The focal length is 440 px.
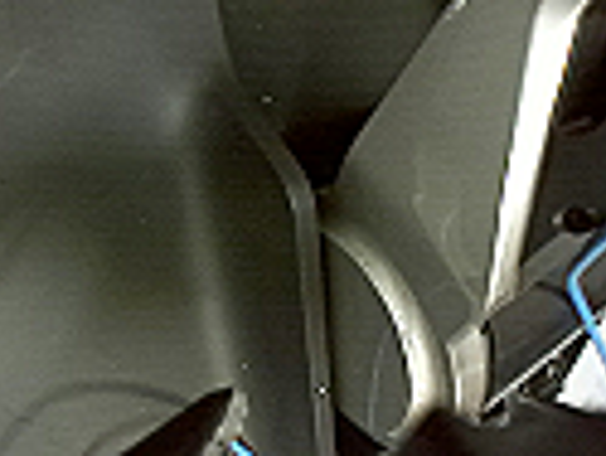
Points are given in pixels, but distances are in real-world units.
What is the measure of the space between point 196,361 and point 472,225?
0.136 meters

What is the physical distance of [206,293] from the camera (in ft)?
0.640

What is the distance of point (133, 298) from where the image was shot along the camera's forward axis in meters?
0.180

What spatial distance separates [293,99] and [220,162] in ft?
0.246

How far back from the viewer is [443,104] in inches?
5.38

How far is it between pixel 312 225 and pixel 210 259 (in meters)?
0.052

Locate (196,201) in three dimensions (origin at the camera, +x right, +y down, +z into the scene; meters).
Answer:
(-0.045, -0.011, 0.184)

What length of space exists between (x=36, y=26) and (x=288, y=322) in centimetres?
14.4

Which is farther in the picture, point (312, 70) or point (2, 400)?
point (312, 70)

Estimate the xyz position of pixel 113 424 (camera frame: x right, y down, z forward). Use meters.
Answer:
(-0.082, 0.085, 0.183)

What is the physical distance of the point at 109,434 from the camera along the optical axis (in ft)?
0.599

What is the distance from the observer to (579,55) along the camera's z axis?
0.121 metres

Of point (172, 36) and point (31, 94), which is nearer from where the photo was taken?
point (31, 94)

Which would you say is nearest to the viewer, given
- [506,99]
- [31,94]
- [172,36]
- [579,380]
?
[506,99]

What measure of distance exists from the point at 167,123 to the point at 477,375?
0.153 meters

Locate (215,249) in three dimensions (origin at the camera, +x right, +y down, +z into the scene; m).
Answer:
(-0.038, 0.010, 0.190)

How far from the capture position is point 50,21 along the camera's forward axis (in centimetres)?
14.8

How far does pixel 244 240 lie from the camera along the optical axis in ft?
0.598

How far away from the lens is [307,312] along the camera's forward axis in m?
0.181

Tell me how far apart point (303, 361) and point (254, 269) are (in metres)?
0.047

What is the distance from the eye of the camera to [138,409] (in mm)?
188

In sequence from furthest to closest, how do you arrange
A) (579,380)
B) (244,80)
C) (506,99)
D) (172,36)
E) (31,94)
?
(579,380) → (244,80) → (172,36) → (31,94) → (506,99)
